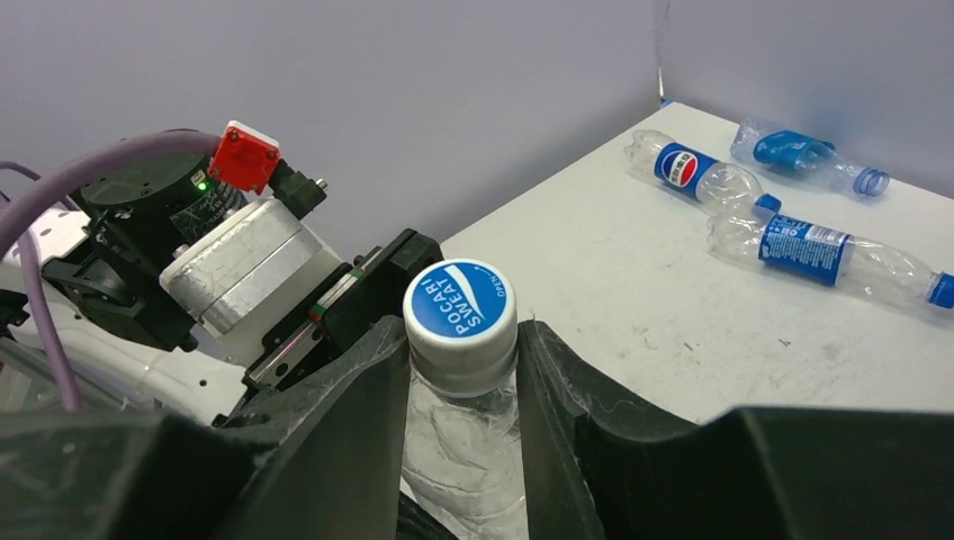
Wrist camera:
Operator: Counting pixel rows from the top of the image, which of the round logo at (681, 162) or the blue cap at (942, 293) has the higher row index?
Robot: the blue cap
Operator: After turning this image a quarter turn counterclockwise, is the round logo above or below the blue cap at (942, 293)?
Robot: below
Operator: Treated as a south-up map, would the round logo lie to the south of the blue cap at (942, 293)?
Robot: yes
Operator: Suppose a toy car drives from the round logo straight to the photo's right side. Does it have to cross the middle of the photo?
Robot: no
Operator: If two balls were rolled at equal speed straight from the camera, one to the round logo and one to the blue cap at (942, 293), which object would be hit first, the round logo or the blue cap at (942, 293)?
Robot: the blue cap
